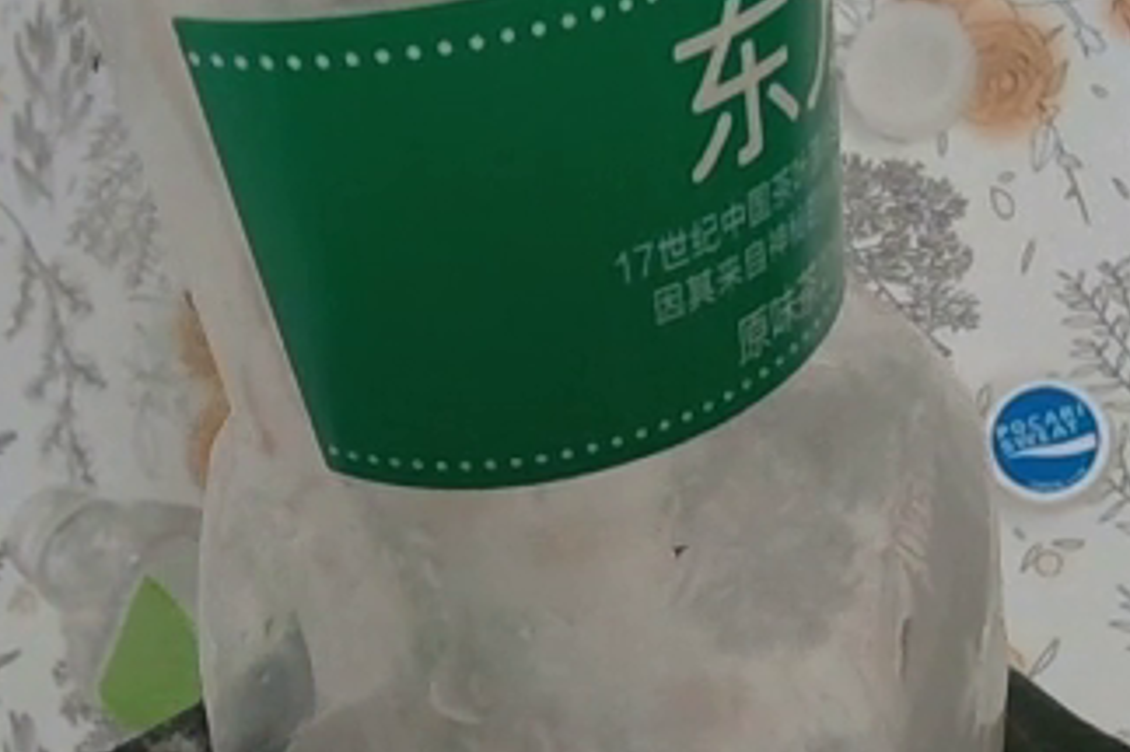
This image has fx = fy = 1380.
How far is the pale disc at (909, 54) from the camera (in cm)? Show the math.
Real span ~ 3.8 cm
Edges: (909, 1), (909, 145)
Span in pixels = 145 - 1 = 144 px
Distance from the camera = focal length * real span / span in pixels = 1380 * 3.8 / 144 = 36.4 cm
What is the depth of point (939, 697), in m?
0.089
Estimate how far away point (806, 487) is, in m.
0.080
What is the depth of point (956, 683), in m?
0.091
